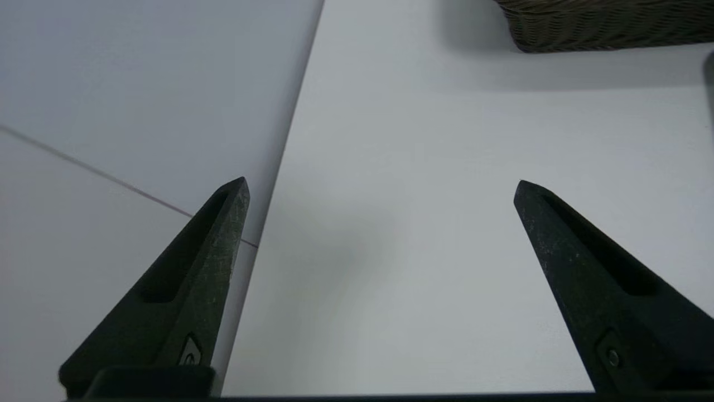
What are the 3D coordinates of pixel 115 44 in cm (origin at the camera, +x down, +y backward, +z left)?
(-11.3, -25.2, 17.1)

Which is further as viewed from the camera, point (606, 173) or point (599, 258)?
point (606, 173)

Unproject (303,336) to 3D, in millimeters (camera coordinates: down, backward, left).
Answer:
(128, -346, 51)

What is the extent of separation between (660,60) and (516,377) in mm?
329

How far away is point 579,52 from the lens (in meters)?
0.371

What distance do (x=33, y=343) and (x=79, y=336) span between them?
2.7 cm

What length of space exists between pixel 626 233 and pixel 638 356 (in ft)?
0.936

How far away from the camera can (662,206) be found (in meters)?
0.298

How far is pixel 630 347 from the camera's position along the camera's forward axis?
7.3cm

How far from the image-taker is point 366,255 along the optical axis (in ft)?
1.173

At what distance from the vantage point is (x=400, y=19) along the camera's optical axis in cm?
46.2

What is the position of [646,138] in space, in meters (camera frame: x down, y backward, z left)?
(-0.059, -0.322, -0.262)

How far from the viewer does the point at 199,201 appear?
33.5 centimetres

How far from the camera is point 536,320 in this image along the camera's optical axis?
29.4cm

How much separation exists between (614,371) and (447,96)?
1.180 feet

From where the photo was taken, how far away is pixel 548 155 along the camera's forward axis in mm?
342

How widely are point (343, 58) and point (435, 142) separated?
17.9 centimetres

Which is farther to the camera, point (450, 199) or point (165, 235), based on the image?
point (450, 199)

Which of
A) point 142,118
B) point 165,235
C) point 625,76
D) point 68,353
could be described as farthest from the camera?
point 625,76

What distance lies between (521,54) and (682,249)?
0.240 metres

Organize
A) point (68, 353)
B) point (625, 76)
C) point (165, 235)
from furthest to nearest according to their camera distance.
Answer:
point (625, 76) > point (165, 235) > point (68, 353)

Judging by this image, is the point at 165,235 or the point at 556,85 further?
the point at 556,85

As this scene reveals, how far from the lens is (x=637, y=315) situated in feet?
0.231
